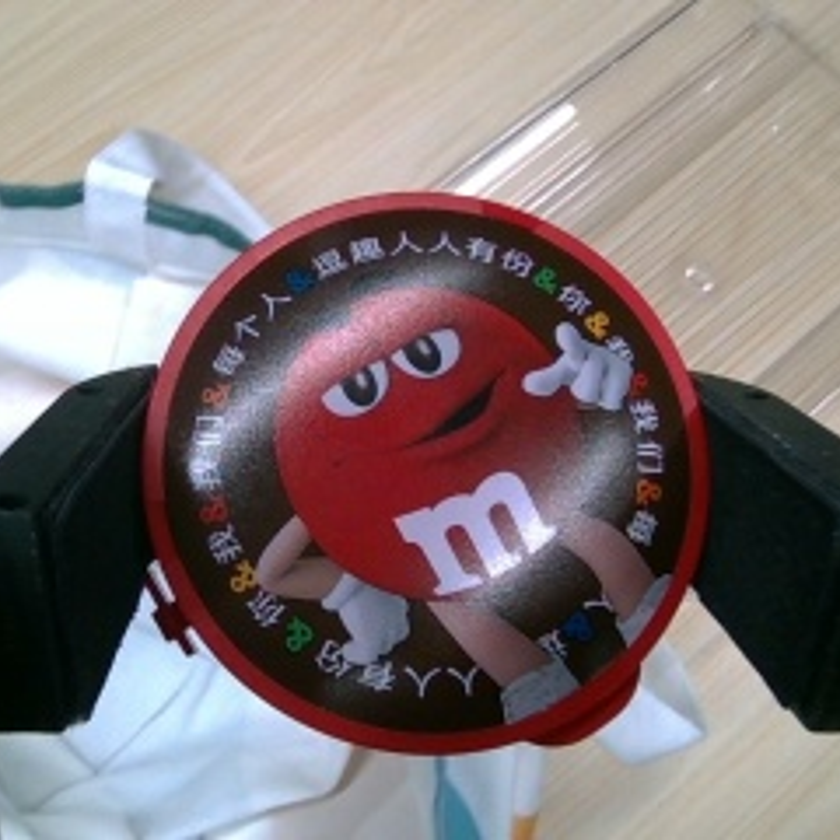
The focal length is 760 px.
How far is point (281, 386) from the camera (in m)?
0.088
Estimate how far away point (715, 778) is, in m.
0.291
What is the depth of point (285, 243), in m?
0.091
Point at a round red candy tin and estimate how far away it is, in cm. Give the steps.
Pixel: (428, 463)
Edges: (145, 472), (705, 472)
Size in the image = 705 - 145 = 560 px
True size ≈ 6.5 cm
Distance from the camera = focal length · true size / size in the image = 760 · 6.5 / 560 = 8.8 cm
